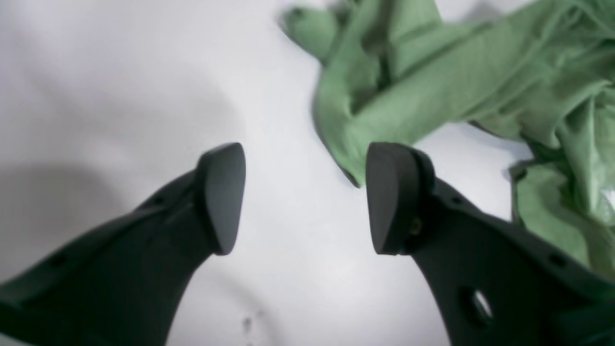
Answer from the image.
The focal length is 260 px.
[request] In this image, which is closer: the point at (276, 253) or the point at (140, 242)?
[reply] The point at (140, 242).
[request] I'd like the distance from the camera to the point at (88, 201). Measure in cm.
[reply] Roughly 17.8 centimetres.
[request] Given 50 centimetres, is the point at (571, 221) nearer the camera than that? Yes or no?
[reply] Yes.
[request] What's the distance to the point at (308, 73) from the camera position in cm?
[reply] Roughly 22.7 centimetres.
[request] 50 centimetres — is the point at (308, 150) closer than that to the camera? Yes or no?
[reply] Yes.
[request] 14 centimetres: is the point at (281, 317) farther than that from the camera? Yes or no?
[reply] Yes.
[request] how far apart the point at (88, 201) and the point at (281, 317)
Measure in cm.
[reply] Roughly 16.0 centimetres.
